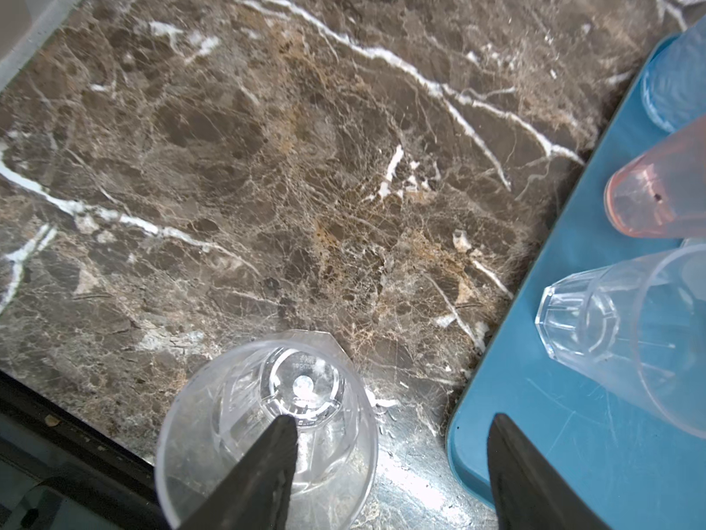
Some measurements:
Question: Laying a cloth over one half of the frame, right or left, which half leaves the frosted blue tumbler located at x=700, y=78 covered?
Answer: right

Question: Would turning the camera right swing it toward or away from the frosted blue tumbler located at x=700, y=78?
Answer: toward

Question: If the tray located at x=659, y=479 were knocked straight sideways toward the farther of the photo's left and right edges, which edge would it head for, left or right?
Answer: left

